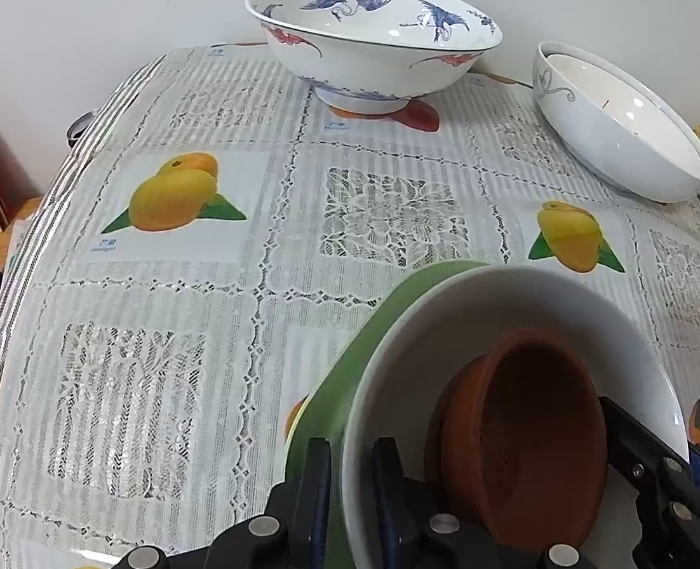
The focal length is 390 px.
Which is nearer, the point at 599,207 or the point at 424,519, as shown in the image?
the point at 424,519

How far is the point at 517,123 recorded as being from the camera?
30.1 centimetres

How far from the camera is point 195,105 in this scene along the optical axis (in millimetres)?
265

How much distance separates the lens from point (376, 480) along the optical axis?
8.6cm

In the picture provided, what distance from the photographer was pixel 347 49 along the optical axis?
0.191 metres

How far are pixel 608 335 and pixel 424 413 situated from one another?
0.073 meters

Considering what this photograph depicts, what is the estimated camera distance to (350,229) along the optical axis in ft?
0.681

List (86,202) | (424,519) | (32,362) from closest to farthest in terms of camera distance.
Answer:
(424,519), (32,362), (86,202)

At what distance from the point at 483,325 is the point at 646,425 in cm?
7.4

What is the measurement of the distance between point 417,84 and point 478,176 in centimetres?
7.3

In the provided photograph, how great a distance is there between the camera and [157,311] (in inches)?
6.79

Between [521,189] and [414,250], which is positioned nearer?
[414,250]

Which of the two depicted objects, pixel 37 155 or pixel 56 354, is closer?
pixel 56 354

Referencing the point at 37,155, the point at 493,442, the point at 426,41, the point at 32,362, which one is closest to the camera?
the point at 493,442

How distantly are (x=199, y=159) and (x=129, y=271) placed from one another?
0.089m

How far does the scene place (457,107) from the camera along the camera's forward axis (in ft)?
0.977

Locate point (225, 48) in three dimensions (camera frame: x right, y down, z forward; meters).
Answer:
(-0.119, -0.240, 0.324)

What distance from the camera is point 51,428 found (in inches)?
5.36

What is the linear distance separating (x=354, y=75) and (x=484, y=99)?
6.41 inches

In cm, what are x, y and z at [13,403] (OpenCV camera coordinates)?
(-17.5, 5.1, 13.9)

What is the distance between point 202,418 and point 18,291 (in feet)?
0.490

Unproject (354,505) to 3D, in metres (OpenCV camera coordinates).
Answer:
(0.001, 0.051, 0.080)

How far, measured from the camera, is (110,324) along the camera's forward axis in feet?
0.547
